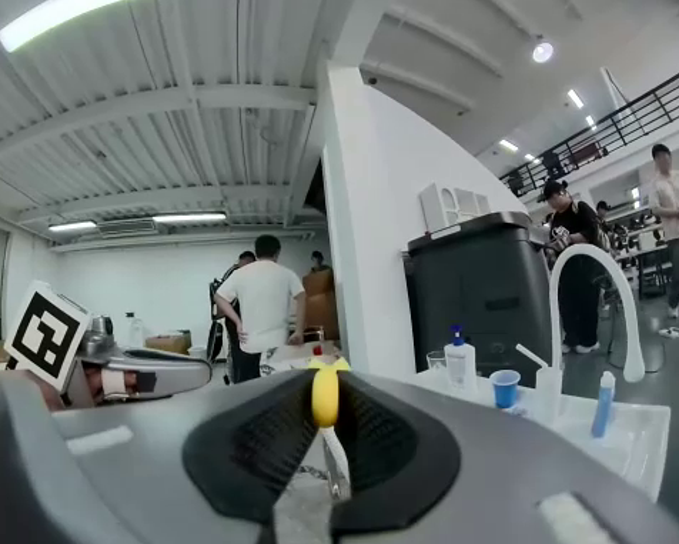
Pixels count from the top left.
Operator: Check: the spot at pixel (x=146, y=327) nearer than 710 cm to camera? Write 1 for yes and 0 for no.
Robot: 1
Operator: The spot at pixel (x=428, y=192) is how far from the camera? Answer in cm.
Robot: Roughly 216.1 cm.
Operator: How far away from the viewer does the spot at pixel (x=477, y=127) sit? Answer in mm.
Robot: Roughly 4369 mm from the viewpoint.
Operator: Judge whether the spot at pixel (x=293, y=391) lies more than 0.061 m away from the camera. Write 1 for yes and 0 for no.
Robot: 1
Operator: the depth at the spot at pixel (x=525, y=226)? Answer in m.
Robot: Looks like 0.649 m.
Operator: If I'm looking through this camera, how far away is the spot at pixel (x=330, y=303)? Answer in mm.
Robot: The spot at pixel (x=330, y=303) sits about 1962 mm away.
